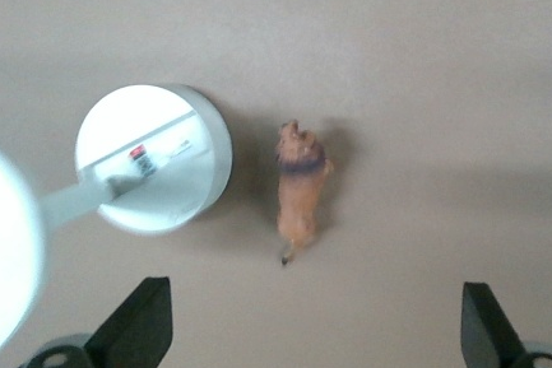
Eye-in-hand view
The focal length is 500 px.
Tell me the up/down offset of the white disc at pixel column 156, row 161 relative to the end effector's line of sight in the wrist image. 1.5 cm up
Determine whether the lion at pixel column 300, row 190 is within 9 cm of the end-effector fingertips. no
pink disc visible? no
